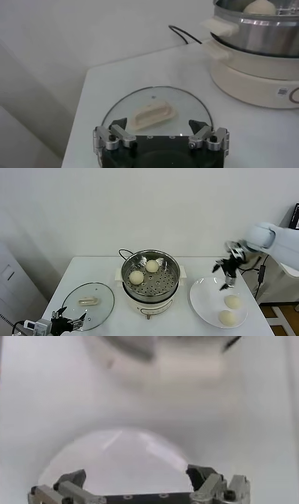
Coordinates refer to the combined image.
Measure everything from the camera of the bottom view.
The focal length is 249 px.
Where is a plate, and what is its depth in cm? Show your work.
Location: (114, 457)
Opposite edges: (49, 464), (184, 459)
Apparent size = sqrt((184 - 49)^2 + (464 - 459)^2) = 135 px
Physical size ≈ 24.5 cm
Distance = focal length * physical size / apparent size = 249 * 24.5 / 135 = 45.2 cm
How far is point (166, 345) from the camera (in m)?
0.301
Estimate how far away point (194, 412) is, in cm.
50.7
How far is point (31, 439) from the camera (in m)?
0.452
